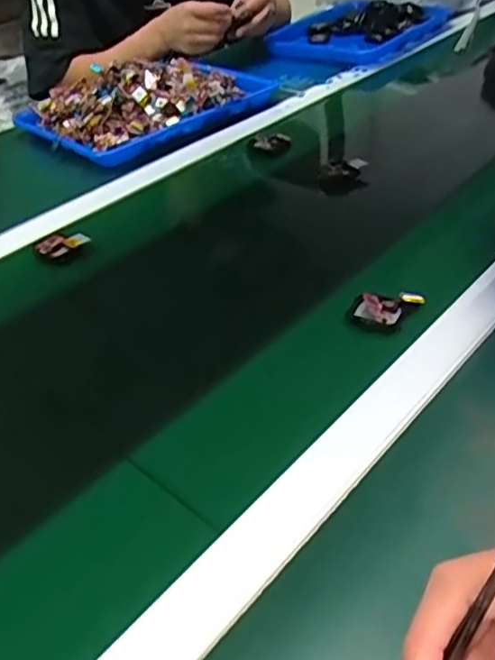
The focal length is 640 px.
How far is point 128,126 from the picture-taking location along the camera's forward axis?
836 mm

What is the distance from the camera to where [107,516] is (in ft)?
1.352

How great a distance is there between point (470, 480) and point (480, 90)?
5.351 feet

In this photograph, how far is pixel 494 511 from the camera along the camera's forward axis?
39.0 cm

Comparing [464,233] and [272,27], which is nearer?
[464,233]

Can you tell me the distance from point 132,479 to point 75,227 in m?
0.336

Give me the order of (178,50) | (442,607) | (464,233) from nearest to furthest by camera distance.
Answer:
1. (442,607)
2. (464,233)
3. (178,50)

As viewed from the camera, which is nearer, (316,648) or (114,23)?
(316,648)

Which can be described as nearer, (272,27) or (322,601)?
(322,601)

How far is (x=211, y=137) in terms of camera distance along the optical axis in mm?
867

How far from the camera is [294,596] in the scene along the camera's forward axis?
35.6 cm

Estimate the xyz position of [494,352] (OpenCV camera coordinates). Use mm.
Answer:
(189, 18, 486)

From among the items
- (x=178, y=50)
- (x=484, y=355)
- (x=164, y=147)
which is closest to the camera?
(x=484, y=355)

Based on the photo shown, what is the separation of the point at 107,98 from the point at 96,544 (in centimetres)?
65.4

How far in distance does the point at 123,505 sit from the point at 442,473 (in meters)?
0.204

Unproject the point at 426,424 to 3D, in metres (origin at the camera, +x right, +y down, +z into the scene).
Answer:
(0.122, 0.064, 0.437)

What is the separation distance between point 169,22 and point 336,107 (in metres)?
1.231

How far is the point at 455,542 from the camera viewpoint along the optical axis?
1.238 ft

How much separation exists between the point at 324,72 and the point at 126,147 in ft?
1.373

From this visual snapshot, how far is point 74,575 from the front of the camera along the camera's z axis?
394mm

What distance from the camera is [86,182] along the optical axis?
32.05 inches

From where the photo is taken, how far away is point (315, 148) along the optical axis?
2.486m

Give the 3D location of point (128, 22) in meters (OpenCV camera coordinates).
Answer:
(-0.217, -0.559, 1.143)
